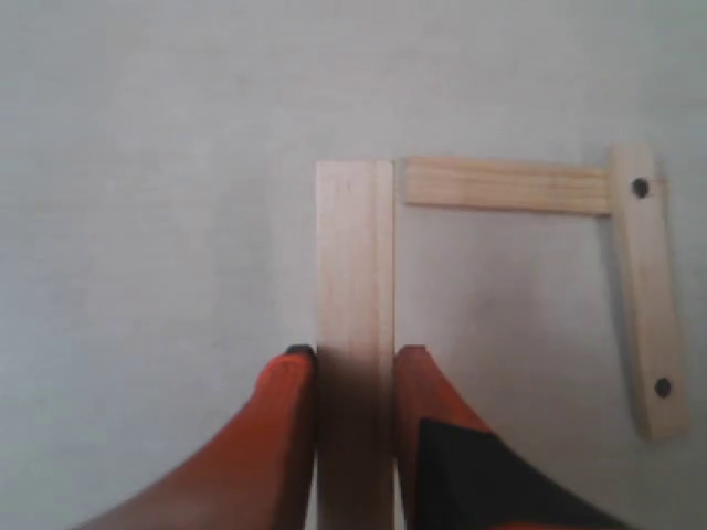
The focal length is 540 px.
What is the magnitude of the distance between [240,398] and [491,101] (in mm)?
147

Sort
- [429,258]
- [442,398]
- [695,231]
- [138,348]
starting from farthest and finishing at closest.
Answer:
[695,231] → [429,258] → [138,348] → [442,398]

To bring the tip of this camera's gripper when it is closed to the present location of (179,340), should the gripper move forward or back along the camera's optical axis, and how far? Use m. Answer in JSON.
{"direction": "forward", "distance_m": 0.058}

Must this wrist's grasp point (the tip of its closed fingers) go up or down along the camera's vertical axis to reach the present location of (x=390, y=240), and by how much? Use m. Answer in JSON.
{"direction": "up", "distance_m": 0.032}

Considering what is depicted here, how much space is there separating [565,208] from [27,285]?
190 millimetres

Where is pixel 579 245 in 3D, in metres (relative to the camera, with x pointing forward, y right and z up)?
(0.213, 0.089, -0.002)

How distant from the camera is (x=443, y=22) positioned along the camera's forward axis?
0.22 meters

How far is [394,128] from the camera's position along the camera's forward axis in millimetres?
208

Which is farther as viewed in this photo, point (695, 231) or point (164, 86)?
point (695, 231)

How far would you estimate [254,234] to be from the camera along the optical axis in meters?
0.19

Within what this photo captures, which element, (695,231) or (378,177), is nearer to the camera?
(378,177)

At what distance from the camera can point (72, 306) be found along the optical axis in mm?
174

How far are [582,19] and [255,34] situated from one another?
0.14m

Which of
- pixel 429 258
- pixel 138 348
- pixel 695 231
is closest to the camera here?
pixel 138 348

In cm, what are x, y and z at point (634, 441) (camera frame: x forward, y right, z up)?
(20.2, 10.4, -7.4)

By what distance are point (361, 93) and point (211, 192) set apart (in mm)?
68

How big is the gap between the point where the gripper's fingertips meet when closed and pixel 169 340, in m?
0.08

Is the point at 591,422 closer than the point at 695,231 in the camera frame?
Yes

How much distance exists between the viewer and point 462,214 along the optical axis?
20.5 cm

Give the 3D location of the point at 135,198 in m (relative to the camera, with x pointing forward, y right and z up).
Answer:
(0.184, -0.073, 0.014)

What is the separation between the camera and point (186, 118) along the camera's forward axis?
192mm

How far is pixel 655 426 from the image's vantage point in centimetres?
20.0

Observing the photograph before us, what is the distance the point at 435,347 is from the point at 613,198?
9.5 centimetres

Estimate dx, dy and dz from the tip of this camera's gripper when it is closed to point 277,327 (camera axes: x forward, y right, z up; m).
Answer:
(0.066, -0.027, 0.002)

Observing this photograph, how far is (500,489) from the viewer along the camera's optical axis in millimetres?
68

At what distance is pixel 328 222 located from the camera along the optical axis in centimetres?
10.6

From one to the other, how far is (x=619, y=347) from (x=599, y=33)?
0.433 feet
